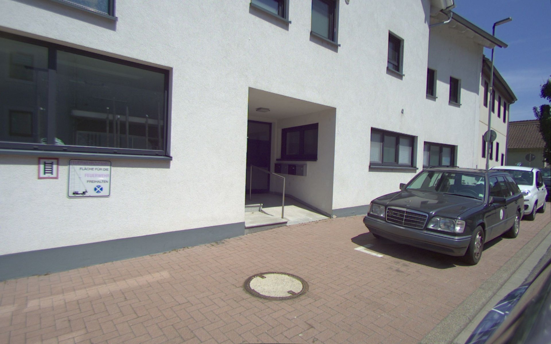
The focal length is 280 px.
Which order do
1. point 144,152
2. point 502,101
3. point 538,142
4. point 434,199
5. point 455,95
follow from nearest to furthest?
1. point 144,152
2. point 434,199
3. point 455,95
4. point 502,101
5. point 538,142

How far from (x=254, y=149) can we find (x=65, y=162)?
5.91m

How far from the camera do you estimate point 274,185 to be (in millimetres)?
9383

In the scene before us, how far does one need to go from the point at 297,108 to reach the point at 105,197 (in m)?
4.96

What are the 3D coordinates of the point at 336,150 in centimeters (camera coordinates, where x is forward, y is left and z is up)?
(713, -163, 44)

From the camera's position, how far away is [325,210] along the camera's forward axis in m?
7.30

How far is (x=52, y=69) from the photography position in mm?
3690

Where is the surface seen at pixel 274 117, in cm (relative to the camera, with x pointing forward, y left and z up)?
(916, -8, 158)

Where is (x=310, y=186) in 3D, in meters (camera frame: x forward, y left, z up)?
(7.91, -1.08, -0.49)

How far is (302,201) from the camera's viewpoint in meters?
8.13

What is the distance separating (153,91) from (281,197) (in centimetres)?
489

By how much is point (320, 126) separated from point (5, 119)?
26.2ft

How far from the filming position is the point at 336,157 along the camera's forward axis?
714 centimetres

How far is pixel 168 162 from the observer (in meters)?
4.52

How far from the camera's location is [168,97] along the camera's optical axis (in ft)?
15.1

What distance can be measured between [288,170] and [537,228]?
646 cm

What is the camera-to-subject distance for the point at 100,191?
3935 mm

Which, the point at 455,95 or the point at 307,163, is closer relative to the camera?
the point at 307,163

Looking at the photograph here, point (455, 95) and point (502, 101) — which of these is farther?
point (502, 101)

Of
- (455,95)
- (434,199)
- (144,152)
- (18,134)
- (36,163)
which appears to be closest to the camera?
(36,163)

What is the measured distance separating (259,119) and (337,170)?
3245 mm

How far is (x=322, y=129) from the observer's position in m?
7.50
